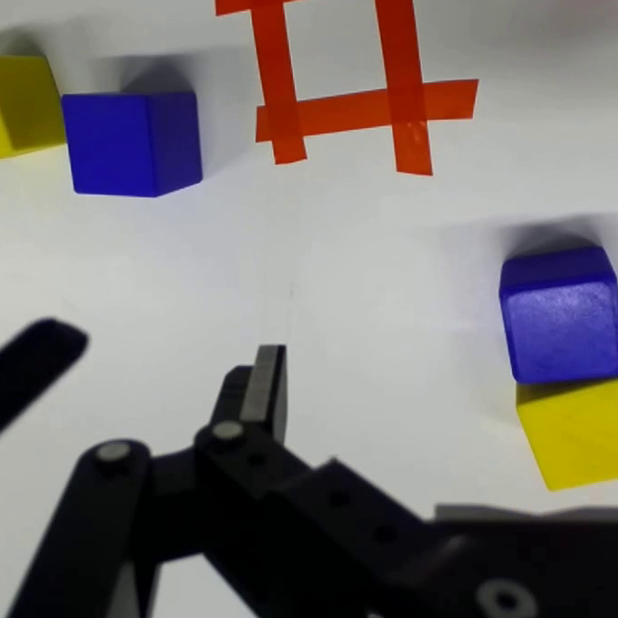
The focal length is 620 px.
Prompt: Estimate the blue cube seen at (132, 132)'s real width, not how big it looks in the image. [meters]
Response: 0.067 m

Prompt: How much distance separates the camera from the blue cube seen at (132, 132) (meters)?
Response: 0.308 m

